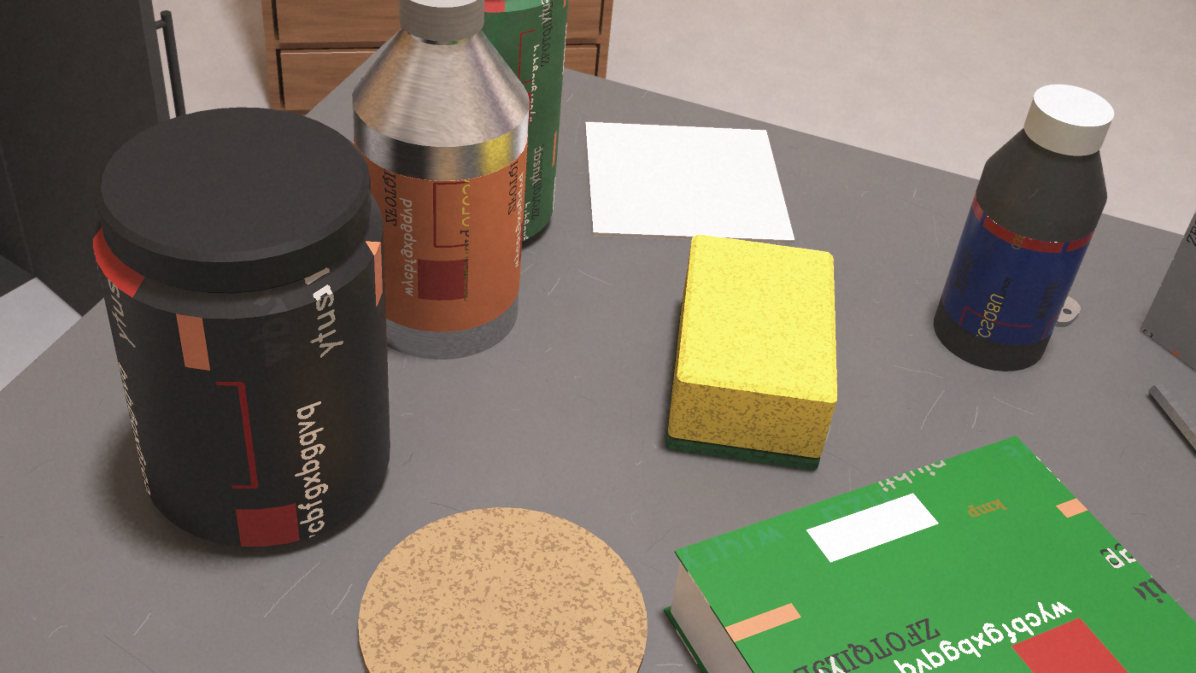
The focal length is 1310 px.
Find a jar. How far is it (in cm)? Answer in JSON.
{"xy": [248, 321], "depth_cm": 38.0}
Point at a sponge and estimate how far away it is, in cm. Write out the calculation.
Pixel: (754, 354)
Endpoints: (677, 341), (836, 363)
Apparent span = √((836 - 677)² + (363 - 341)²) = 161 px
Physical span ≈ 6.0 cm
Depth = focal length · physical span / apparent span = 1310 · 6.0 / 161 = 48.8 cm
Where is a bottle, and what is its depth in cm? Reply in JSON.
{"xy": [446, 178], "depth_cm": 47.3}
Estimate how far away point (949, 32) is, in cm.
265.1
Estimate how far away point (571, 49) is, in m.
2.22
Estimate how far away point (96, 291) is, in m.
1.72
